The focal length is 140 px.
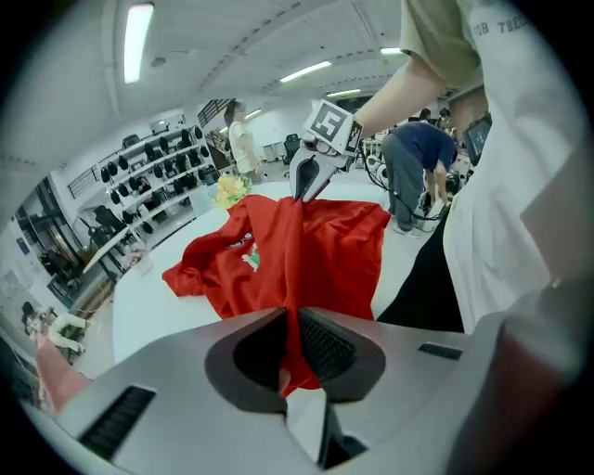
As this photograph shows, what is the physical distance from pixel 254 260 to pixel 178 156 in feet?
10.624

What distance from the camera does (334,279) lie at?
0.188m

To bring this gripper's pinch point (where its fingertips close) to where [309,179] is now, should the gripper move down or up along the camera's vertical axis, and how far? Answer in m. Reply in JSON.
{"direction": "up", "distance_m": 0.184}

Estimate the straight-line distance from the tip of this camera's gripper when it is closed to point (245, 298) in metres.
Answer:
0.116

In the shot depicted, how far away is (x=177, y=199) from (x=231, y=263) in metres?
2.960

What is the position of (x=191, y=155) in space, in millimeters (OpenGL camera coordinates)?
(-2001, 1614, -2133)

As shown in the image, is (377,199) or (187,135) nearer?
(377,199)

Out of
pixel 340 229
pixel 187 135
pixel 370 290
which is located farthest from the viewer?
pixel 187 135

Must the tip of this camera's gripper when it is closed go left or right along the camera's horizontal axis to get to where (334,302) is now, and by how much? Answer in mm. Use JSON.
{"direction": "right", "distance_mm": 47}

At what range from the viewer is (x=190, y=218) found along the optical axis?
2.397 m

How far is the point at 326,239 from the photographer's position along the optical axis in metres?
0.218

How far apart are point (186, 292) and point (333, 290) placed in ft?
0.837

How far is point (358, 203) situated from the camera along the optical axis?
1.020ft

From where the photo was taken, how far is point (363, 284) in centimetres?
19.4

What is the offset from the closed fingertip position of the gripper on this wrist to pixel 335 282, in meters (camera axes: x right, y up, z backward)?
(0.050, -0.010, -0.077)

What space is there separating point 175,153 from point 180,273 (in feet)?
9.889

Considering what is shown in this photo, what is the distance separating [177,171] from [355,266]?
10.861ft

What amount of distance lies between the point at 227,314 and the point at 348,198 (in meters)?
0.423

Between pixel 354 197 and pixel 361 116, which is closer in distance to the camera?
pixel 361 116

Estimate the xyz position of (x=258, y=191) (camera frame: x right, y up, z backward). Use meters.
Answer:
(-0.162, 0.210, -0.609)

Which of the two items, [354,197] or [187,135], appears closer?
[354,197]

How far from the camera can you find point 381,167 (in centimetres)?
209.2

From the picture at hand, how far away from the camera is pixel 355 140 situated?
20.3 centimetres

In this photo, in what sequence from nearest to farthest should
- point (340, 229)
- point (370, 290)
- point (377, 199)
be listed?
point (370, 290) → point (340, 229) → point (377, 199)

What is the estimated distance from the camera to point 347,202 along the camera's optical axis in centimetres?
32.7

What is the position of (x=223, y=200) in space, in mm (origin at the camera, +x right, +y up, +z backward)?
(-299, 156, -543)

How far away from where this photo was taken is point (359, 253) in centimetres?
21.6
